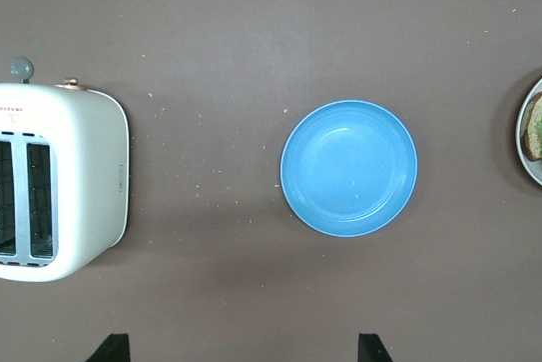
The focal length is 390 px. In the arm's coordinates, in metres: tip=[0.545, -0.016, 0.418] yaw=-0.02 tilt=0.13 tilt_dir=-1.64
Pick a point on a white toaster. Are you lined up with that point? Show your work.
White toaster: at (45, 148)
Going straight down, the gripper lands at: (264, 176)
Error right in the image ~ -0.249 m
Error up in the image ~ 0.060 m
Image right, in the arm's axes = (cos(yaw), sin(yaw)) = (cos(-0.02), sin(-0.02)) = (1.000, -0.020)
Image up, in the arm's axes = (-sin(yaw), cos(yaw)) = (0.020, 1.000)
Move = error right * image right + error up * image up = -0.249 * (1.000, -0.020) + 0.060 * (0.020, 1.000) = (-0.248, 0.065) m
New position = tip + move = (0.545, -0.016) + (-0.248, 0.065) = (0.297, 0.049) m
Length of the move = sqrt((-0.248)**2 + 0.065**2) = 0.256 m
Lined up (within 0.02 m)? 0.256 >= 0.02, so no
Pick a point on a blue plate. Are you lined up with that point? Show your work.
Blue plate: at (349, 156)
Going straight down, the gripper lands at: (264, 176)
Error right in the image ~ 0.126 m
Error up in the image ~ 0.028 m
Image right, in the arm's axes = (cos(yaw), sin(yaw)) = (cos(-0.02), sin(-0.02)) = (1.000, -0.020)
Image up, in the arm's axes = (-sin(yaw), cos(yaw)) = (0.020, 1.000)
Move = error right * image right + error up * image up = 0.126 * (1.000, -0.020) + 0.028 * (0.020, 1.000) = (0.127, 0.025) m
New position = tip + move = (0.545, -0.016) + (0.127, 0.025) = (0.672, 0.009) m
Length of the move = sqrt(0.127**2 + 0.025**2) = 0.129 m
Lined up (within 0.02 m)? 0.129 >= 0.02, so no
